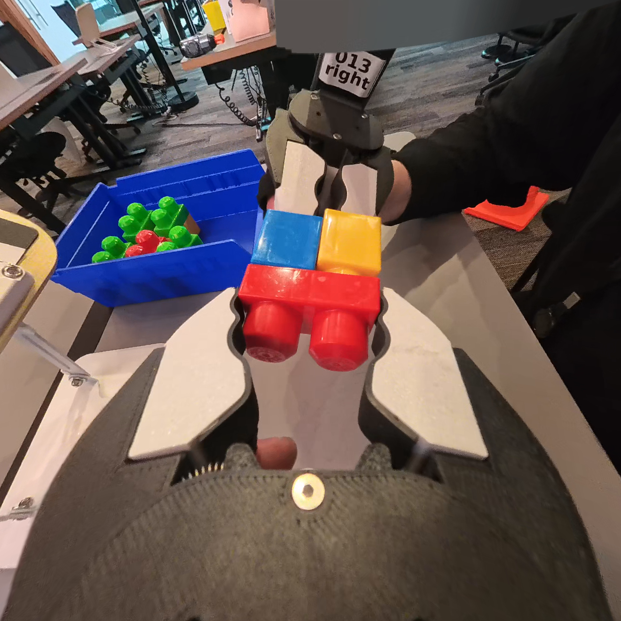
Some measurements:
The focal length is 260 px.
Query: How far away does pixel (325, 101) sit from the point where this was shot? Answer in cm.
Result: The depth is 19 centimetres.
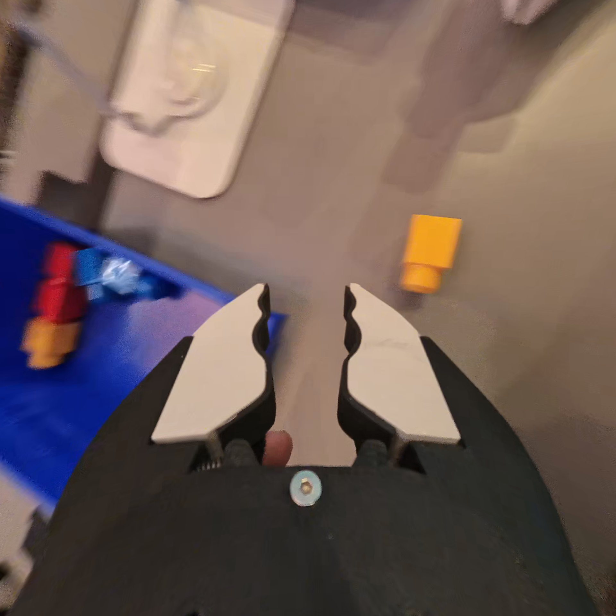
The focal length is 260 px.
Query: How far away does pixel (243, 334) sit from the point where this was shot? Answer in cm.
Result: The depth is 9 centimetres.
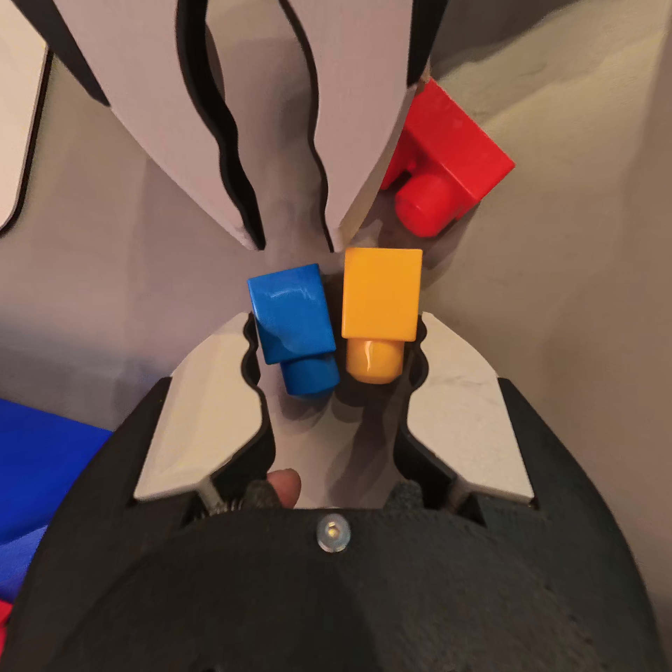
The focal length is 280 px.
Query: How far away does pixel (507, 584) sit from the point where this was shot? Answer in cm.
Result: The depth is 4 centimetres.
